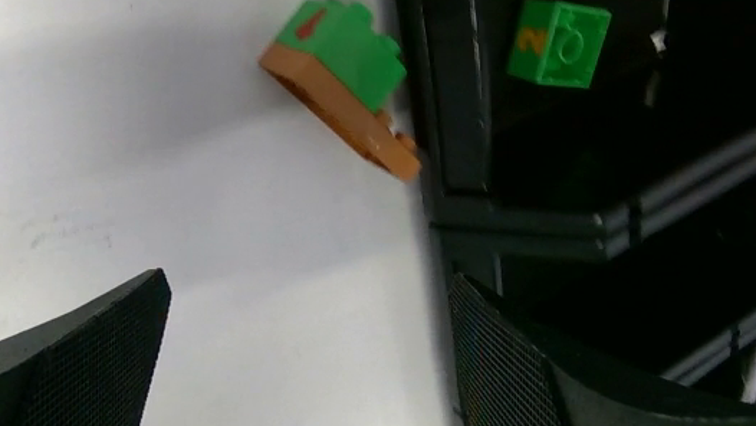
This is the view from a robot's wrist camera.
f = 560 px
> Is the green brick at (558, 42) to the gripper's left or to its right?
Right
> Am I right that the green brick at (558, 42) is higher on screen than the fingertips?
Yes
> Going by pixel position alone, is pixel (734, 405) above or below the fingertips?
Below
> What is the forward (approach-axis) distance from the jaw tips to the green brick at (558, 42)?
0.119 meters
